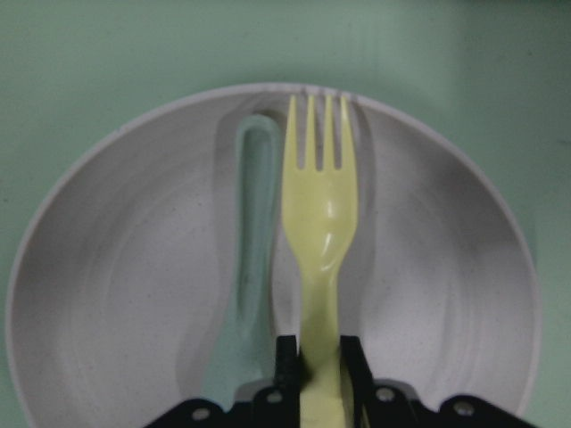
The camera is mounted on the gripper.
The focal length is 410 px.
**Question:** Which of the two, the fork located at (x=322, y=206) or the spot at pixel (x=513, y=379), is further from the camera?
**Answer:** The spot at pixel (x=513, y=379).

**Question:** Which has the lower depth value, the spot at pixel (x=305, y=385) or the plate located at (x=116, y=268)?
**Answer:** The spot at pixel (x=305, y=385).

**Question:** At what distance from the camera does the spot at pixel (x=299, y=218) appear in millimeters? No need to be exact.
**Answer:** 161mm.

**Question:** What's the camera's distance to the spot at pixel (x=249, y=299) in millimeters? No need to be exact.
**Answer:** 186mm.

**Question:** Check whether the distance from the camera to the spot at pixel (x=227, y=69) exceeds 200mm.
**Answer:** No.

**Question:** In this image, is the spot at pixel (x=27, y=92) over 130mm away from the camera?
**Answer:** Yes.

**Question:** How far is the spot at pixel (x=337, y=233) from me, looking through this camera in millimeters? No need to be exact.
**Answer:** 160mm.

